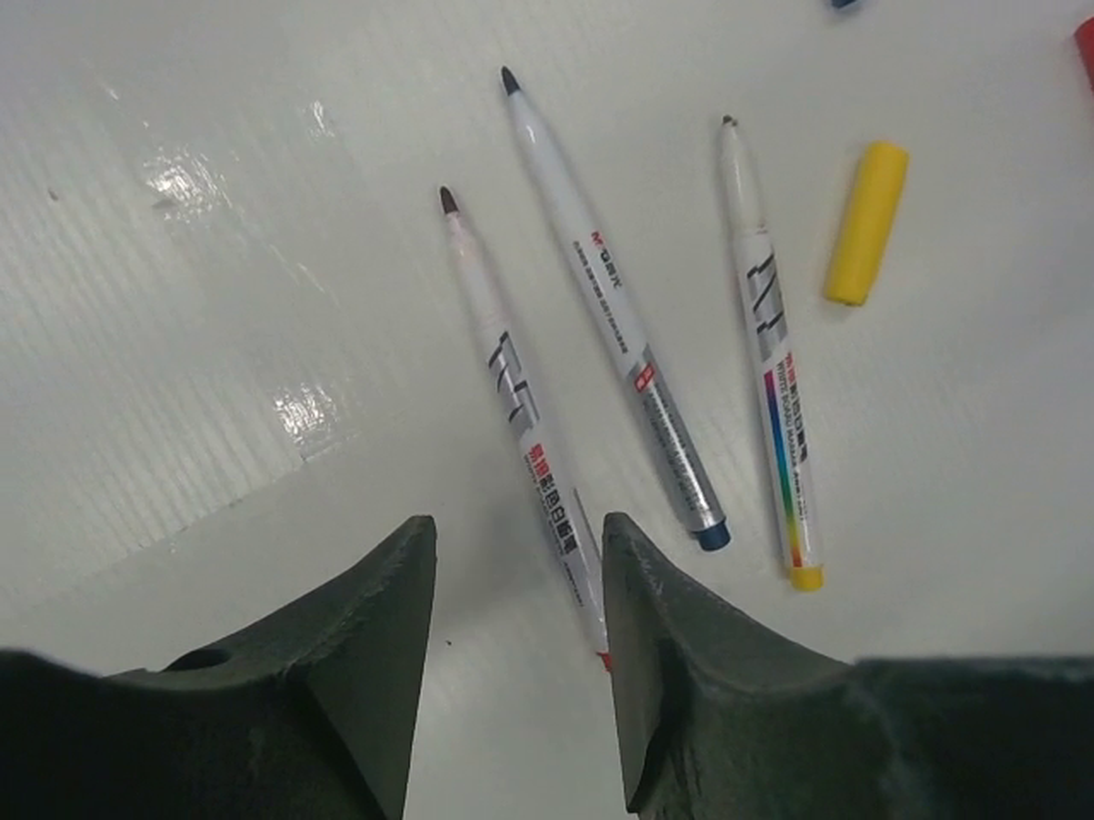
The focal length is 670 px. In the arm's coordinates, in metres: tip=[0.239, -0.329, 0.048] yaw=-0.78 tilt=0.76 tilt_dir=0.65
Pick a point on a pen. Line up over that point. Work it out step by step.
Pen: at (587, 251)
Spot straight below the gripper: (509, 500)
Offset right in the image ≈ 0.019 m
Offset up in the image ≈ 0.064 m
Image right, in the arm's axes = (cos(yaw), sin(yaw)) = (cos(-0.78), sin(-0.78)) = (0.711, -0.703)
Image up, in the arm's axes = (-sin(yaw), cos(yaw)) = (0.703, 0.711)
Move = offset right · image right + offset up · image up = 0.019 · (0.711, -0.703) + 0.064 · (0.703, 0.711) = (0.059, 0.032) m
New position = tip + move = (0.239, -0.329) + (0.059, 0.032) = (0.298, -0.297) m
Distance to move = √(0.059² + 0.032²) = 0.067 m
Lined up before moving (within 0.02 m)? 0.067 ≥ 0.02, so no
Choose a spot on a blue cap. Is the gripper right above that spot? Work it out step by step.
Blue cap: at (715, 537)
Spot straight below the gripper: (509, 500)
Offset right in the image ≈ 0.054 m
Offset up in the image ≈ -0.011 m
Image right, in the arm's axes = (cos(yaw), sin(yaw)) = (cos(-0.78), sin(-0.78)) = (0.711, -0.703)
Image up, in the arm's axes = (-sin(yaw), cos(yaw)) = (0.703, 0.711)
Move = offset right · image right + offset up · image up = 0.054 · (0.711, -0.703) + (-0.011) · (0.703, 0.711) = (0.031, -0.046) m
New position = tip + move = (0.239, -0.329) + (0.031, -0.046) = (0.270, -0.375) m
Distance to move = √(0.031² + (-0.046)²) = 0.055 m
Lined up (within 0.02 m)? 0.055 ≥ 0.02, so no
